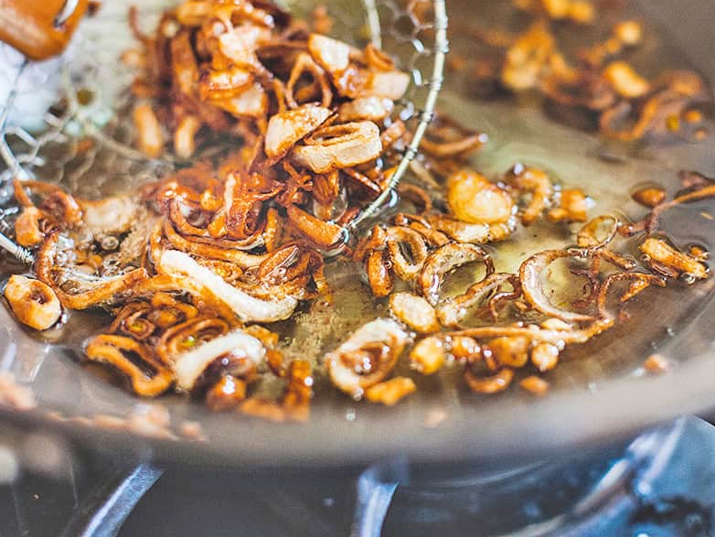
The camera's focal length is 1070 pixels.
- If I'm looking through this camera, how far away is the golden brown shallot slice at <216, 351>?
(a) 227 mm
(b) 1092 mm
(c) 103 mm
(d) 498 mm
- (a) 227 mm
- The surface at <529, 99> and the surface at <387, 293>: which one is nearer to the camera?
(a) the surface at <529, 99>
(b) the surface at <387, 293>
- (b) the surface at <387, 293>
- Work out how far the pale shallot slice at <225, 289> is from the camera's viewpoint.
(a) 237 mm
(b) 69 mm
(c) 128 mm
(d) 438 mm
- (a) 237 mm
